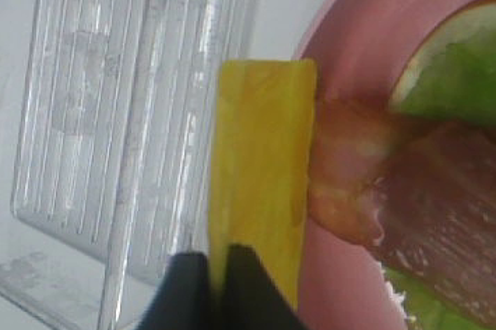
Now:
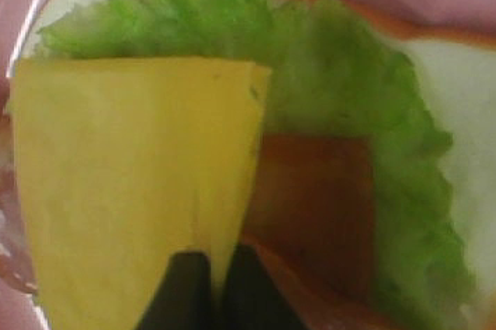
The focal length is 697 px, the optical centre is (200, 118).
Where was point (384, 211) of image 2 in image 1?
out of view
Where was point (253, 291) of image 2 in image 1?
on the gripper
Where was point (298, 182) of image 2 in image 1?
out of view
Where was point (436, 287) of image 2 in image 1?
out of view
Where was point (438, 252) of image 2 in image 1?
out of view
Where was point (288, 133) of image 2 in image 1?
out of view
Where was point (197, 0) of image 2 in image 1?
out of view
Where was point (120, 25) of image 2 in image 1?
out of view
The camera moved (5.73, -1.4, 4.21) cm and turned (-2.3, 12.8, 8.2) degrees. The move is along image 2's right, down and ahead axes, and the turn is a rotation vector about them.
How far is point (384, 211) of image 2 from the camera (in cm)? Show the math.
In image 1: out of view, so can't triangulate
Estimated depth: about 13.8 cm
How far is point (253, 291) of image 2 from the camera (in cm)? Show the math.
In image 1: it moves with the camera, so can't triangulate
Estimated depth: about 10.0 cm
